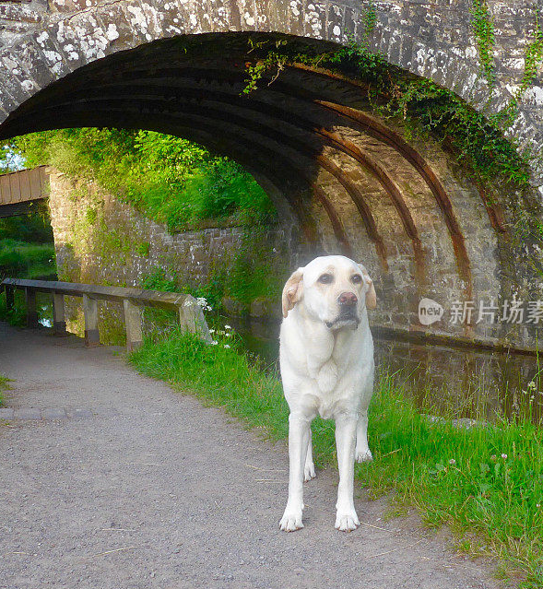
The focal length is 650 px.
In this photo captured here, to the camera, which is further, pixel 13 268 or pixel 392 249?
pixel 13 268

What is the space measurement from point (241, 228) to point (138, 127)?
14.9 ft

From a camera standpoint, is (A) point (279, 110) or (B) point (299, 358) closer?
(B) point (299, 358)

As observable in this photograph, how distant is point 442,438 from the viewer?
12.3 feet

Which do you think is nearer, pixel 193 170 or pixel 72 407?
pixel 72 407

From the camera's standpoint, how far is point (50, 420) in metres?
4.97

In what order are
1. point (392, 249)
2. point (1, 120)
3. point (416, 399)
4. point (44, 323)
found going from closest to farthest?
1. point (1, 120)
2. point (416, 399)
3. point (392, 249)
4. point (44, 323)

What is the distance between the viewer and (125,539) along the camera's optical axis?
290cm

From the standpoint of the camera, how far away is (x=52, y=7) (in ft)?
17.8

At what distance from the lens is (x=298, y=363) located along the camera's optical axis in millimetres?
3028

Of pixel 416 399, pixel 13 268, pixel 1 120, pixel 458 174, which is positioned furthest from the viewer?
pixel 13 268

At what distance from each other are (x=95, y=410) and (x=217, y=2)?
3834mm

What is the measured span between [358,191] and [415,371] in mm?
3926

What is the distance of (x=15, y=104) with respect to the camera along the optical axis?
5.26 m

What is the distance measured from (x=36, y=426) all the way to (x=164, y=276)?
37.9ft

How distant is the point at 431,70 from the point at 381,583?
19.6ft

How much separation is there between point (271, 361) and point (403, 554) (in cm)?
580

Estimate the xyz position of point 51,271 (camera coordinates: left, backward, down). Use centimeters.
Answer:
(932, -2746, -97)

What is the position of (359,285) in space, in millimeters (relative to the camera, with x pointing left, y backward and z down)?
(-393, -2918, -41)

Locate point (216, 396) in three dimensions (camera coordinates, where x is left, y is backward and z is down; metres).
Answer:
(0.48, -5.56, 0.88)

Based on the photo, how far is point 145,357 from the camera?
7.18 m

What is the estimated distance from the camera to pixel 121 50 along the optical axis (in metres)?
5.65

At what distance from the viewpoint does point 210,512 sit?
127 inches
